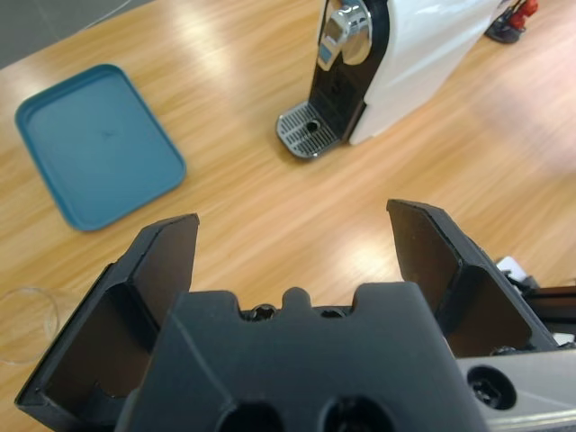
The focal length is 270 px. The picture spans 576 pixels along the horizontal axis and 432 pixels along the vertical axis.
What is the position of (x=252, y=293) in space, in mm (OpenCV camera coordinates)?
(-55, 81, 359)

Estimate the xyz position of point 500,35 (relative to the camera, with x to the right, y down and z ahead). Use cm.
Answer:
(40.3, -38.5, 50.3)

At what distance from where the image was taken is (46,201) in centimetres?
35.9

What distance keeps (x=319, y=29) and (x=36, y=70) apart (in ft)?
1.46

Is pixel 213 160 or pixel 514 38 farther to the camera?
pixel 514 38

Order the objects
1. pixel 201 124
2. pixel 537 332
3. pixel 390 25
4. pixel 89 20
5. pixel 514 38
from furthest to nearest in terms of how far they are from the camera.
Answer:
pixel 89 20 > pixel 514 38 > pixel 201 124 > pixel 390 25 > pixel 537 332

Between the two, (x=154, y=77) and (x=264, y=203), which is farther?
(x=154, y=77)

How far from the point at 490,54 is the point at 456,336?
65.3cm

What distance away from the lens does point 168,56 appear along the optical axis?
43.2 centimetres

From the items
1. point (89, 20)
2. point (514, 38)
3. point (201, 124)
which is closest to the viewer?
point (201, 124)

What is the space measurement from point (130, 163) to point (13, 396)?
324 millimetres

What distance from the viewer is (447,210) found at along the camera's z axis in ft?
1.36

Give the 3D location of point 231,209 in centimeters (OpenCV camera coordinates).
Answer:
(-8.9, -3.5, 38.4)

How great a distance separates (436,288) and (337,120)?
13.51 inches

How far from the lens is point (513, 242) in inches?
16.30

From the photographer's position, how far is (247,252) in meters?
0.37

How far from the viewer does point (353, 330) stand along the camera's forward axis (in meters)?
0.05

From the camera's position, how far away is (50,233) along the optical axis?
1.150ft

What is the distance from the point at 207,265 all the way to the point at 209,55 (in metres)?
0.35

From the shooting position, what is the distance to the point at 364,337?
0.05 metres

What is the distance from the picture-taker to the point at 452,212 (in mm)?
416

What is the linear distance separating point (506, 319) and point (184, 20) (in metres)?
0.60
